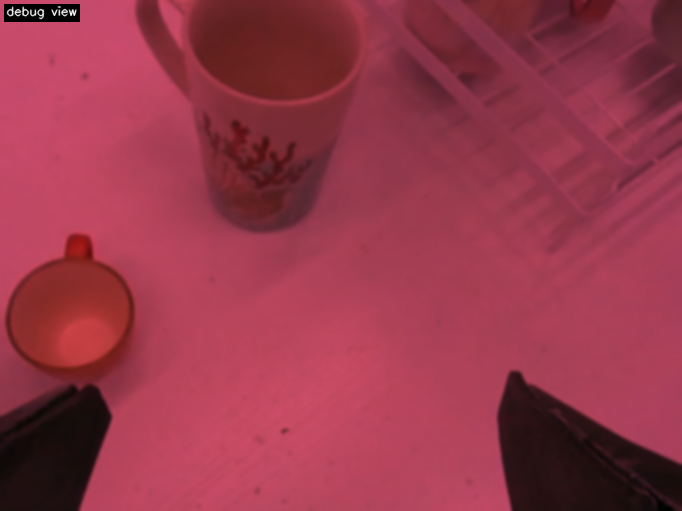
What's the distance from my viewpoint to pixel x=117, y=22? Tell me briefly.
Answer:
About 53 cm.
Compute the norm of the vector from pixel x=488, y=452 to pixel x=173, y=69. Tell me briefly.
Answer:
29 cm
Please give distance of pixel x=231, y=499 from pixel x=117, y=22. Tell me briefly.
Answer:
Estimated: 35 cm.
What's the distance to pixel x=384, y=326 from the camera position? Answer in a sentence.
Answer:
The depth is 44 cm.
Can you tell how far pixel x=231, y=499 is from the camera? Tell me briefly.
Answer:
Roughly 38 cm from the viewpoint.
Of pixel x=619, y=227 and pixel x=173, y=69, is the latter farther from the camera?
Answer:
Nope.
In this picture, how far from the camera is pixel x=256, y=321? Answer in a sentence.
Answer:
That's 43 cm.
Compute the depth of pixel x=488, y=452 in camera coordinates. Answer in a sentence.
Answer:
It's 41 cm away.
